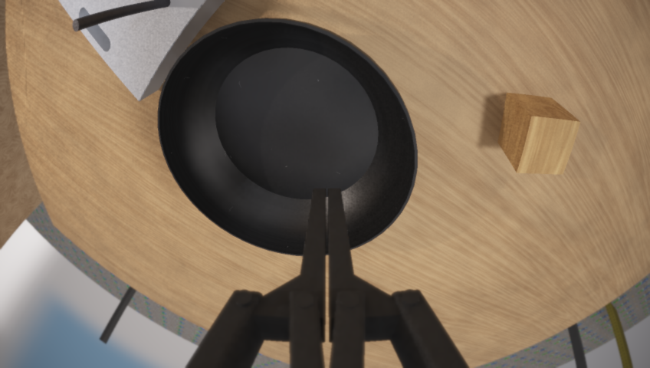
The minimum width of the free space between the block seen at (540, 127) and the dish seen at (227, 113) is 5.8 centimeters.
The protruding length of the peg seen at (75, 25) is 6.0 centimeters.
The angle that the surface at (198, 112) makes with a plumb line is 39 degrees.
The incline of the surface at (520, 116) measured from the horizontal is 90 degrees.
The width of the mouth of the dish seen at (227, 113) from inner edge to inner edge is 14.0 centimeters.
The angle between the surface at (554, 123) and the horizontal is 0 degrees.
